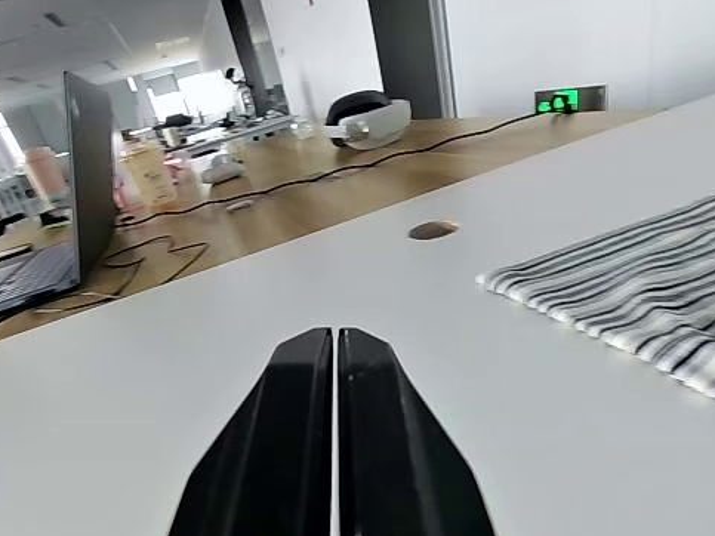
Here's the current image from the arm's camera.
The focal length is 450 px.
The wooden desk at column 301, row 203 lies at roughly 26.6 inches from the camera.
In this image, the depth of point column 284, row 184 is roughly 31.8 inches.
The distance from the wooden desk at column 301, row 203 to the shirt at column 700, row 296 is 20.6 inches.
Between point column 110, row 292 and point column 653, row 221, the distance is 20.7 inches.
The distance separating point column 218, row 261 and point column 370, row 116 is roughly 21.9 inches.
Looking through the camera, the shirt at column 700, row 296 is about 9.5 inches away.
The distance between the lens and point column 86, row 209 is 22.3 inches.
The distance between the lens and point column 218, row 261 is 20.3 inches.
